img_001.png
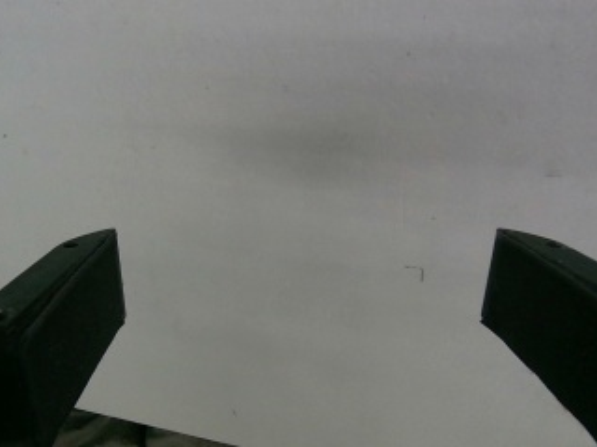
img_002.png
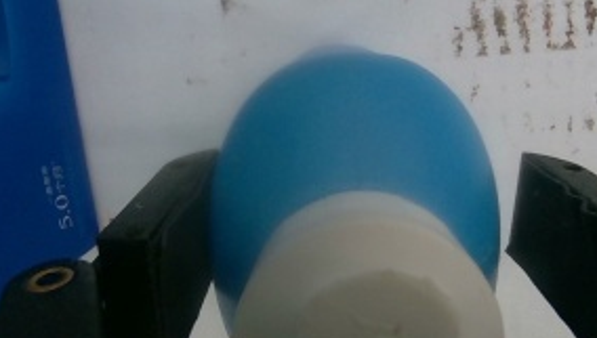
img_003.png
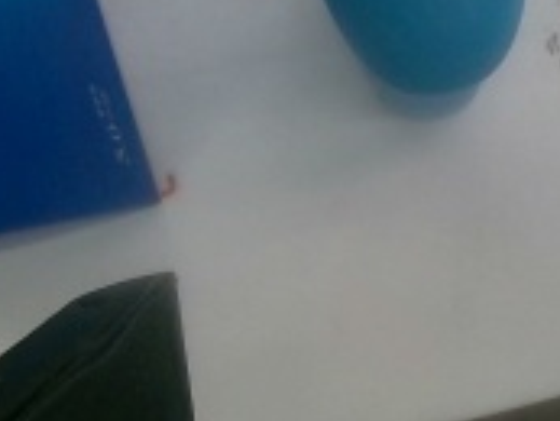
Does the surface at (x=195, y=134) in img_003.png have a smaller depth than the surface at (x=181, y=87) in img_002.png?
no
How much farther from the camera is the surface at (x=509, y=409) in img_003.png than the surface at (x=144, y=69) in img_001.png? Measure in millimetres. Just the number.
175
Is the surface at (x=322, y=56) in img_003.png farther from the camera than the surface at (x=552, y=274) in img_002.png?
yes
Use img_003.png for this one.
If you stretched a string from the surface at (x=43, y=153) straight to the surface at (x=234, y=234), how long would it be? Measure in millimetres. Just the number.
105
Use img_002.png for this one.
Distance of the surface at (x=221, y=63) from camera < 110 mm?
no
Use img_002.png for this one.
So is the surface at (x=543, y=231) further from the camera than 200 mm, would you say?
no
